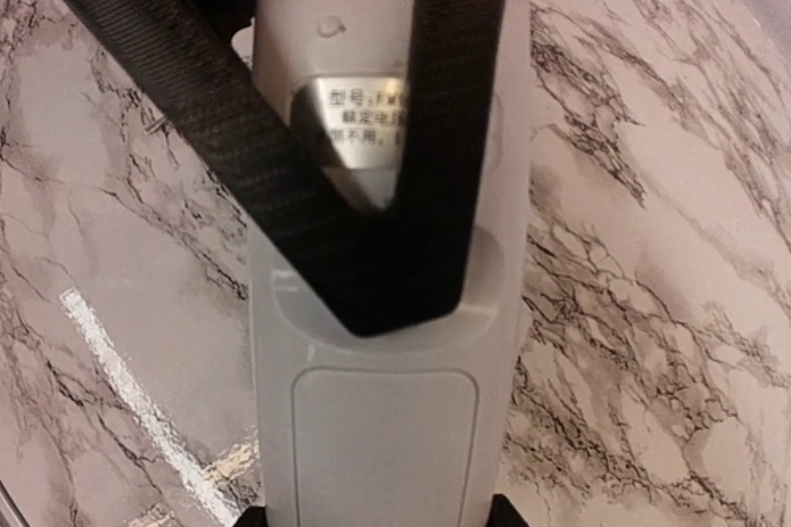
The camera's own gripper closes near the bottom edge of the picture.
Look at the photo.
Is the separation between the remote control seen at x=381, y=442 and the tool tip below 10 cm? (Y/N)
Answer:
Y.
